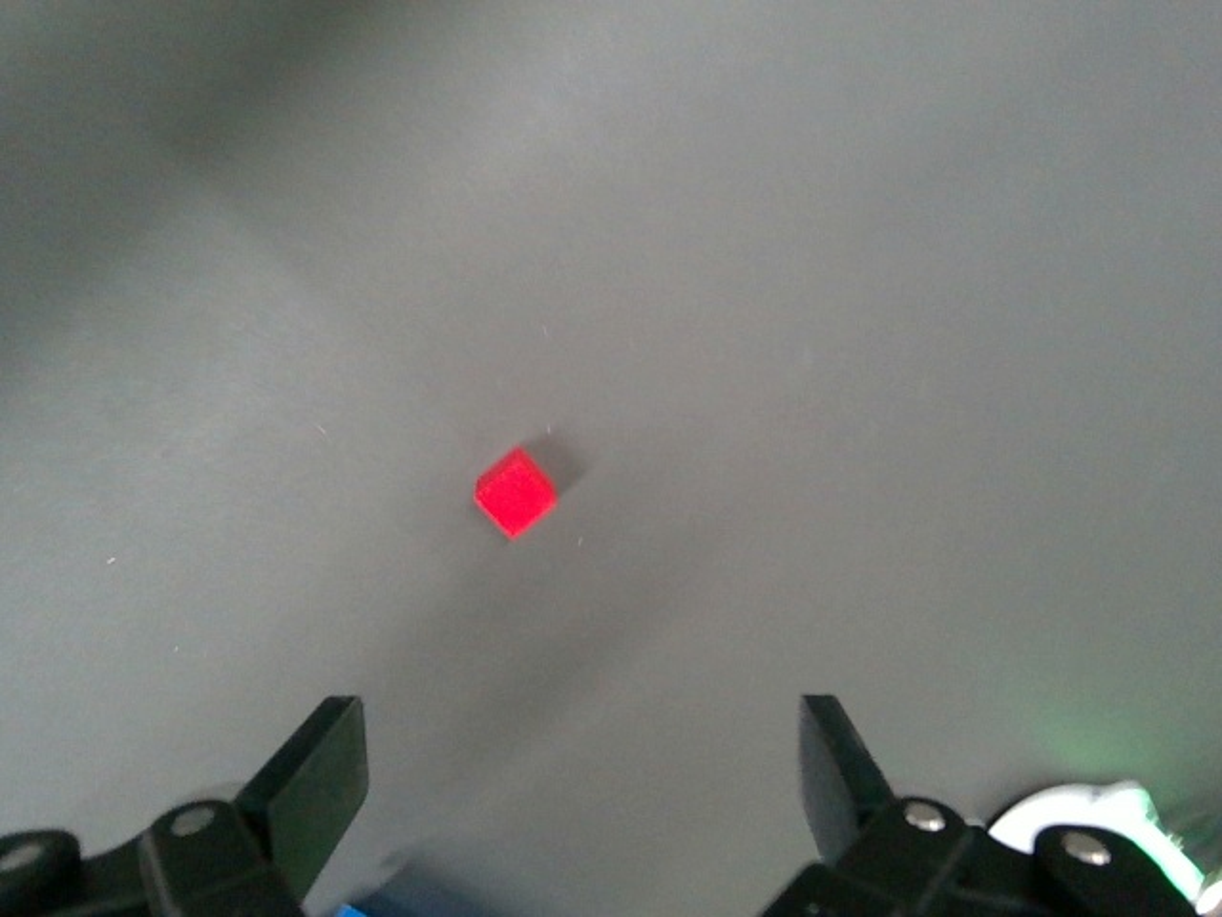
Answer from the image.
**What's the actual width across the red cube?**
Maybe 1.7in.

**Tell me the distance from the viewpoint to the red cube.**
I'd say 18.3in.

